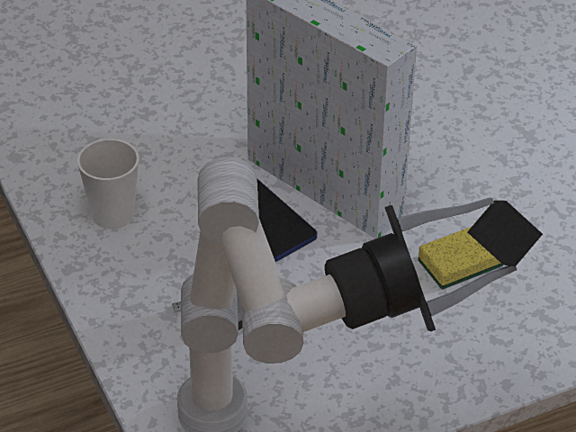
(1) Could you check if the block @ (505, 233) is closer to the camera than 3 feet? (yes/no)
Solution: no
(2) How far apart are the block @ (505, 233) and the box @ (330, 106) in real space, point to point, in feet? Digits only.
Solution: 1.3
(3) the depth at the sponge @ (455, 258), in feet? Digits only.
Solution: 6.9
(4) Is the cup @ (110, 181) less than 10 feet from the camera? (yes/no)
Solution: yes
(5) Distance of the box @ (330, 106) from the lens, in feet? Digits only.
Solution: 6.8
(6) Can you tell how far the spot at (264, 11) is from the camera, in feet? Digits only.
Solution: 6.8
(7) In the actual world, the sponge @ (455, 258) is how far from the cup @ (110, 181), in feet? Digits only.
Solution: 1.4
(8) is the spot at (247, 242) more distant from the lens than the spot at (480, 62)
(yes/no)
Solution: no
